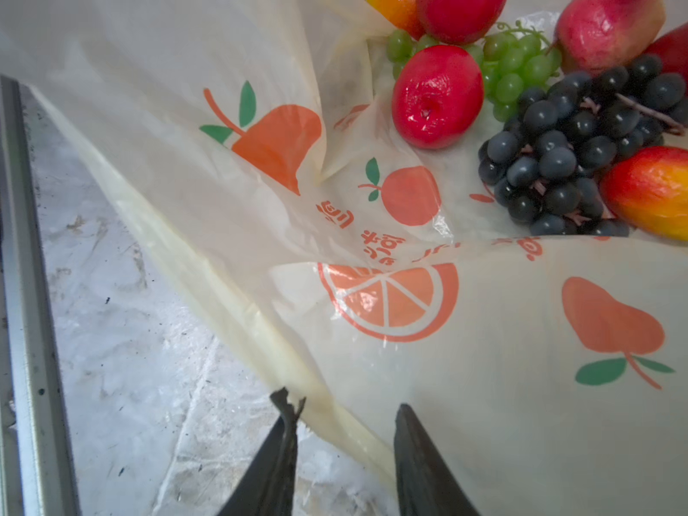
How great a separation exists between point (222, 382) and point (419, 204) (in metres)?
0.16

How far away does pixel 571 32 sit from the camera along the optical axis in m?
0.20

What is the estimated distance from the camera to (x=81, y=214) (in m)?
0.21

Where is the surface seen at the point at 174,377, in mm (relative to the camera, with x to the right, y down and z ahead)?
(-100, 66, 172)

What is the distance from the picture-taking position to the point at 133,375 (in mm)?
173

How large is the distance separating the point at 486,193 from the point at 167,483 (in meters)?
0.25

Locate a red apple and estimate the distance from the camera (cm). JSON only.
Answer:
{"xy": [436, 95], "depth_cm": 18.1}

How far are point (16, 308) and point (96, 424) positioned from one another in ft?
0.32

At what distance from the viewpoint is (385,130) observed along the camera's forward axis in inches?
8.73

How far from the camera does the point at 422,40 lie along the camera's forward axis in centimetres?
21.7

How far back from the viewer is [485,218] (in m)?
0.20

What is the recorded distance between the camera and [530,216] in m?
0.18

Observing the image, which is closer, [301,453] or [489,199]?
[301,453]

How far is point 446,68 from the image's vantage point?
179 millimetres

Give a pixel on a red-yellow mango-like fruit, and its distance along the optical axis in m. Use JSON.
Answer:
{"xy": [687, 196], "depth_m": 0.169}

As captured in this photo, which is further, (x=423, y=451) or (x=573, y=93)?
(x=573, y=93)

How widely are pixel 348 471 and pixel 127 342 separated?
0.491ft

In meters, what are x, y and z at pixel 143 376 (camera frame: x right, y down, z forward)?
(-0.118, 0.066, 0.173)

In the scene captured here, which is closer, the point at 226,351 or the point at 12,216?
the point at 226,351
